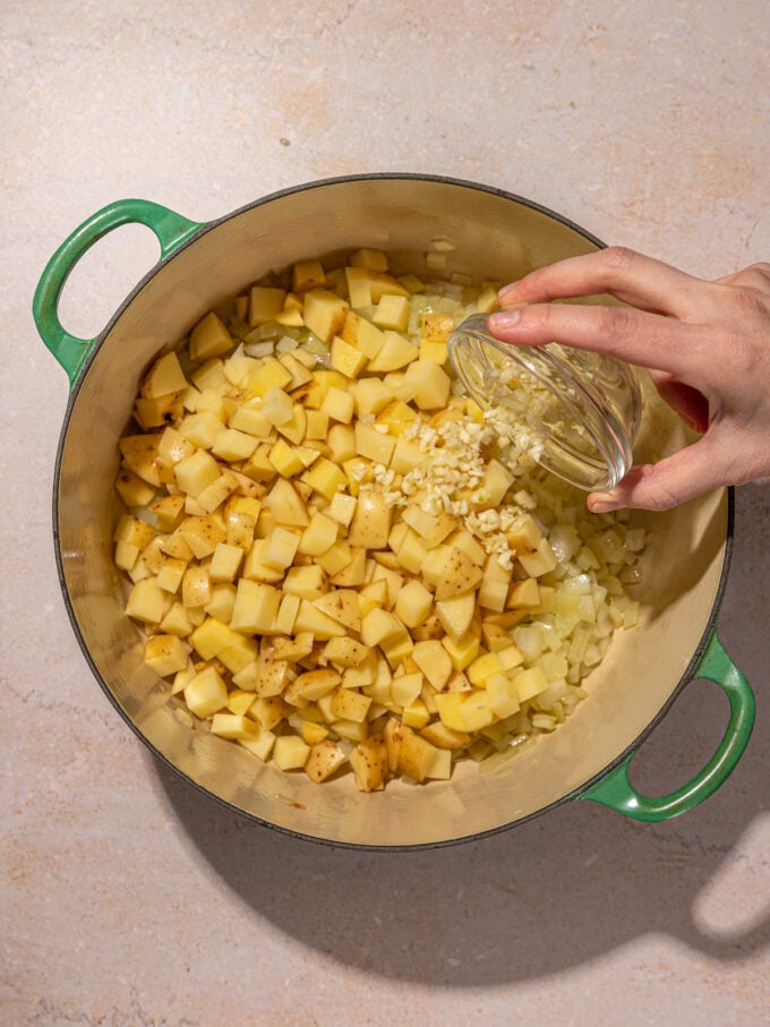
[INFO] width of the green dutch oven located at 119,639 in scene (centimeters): 25.3
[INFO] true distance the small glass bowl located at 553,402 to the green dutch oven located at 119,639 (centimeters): 18.7
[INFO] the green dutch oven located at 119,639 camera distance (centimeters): 50.6
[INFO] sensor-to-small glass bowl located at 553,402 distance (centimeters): 49.4
